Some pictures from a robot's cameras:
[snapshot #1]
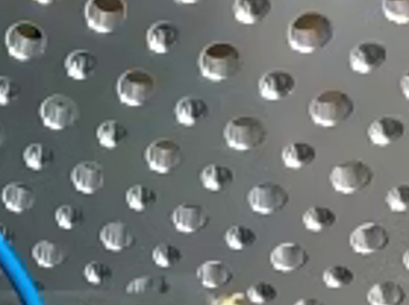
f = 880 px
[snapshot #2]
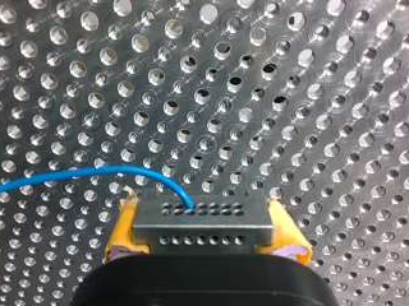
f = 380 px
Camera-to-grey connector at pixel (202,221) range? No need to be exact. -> 11 centimeters from the camera.
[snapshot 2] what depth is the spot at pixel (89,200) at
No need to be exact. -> 27 centimeters from the camera.
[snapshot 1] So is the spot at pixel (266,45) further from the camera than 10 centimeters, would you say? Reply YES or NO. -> YES
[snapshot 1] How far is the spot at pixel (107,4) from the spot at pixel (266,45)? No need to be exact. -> ~4 centimeters
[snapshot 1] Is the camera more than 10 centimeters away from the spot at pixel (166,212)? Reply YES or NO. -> YES
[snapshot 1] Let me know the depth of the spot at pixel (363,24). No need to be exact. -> Estimated at 20 centimeters.
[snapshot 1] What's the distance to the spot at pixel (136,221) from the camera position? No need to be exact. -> Around 23 centimeters.
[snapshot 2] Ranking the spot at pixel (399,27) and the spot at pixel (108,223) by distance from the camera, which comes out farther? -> The spot at pixel (108,223) is further.
